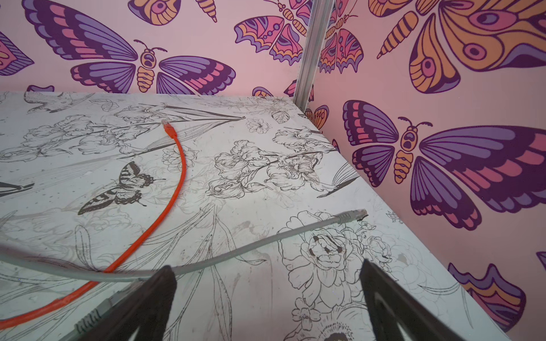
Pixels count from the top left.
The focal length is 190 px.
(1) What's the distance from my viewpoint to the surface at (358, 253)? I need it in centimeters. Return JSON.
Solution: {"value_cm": 23}
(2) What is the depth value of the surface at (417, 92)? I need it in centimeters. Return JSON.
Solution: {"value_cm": 29}
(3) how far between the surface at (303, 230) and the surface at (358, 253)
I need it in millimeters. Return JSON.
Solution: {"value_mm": 68}
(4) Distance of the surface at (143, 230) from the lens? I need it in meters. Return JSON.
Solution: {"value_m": 0.21}
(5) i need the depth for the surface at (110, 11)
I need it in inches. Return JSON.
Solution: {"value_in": 15}
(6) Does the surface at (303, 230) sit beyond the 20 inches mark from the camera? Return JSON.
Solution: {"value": false}
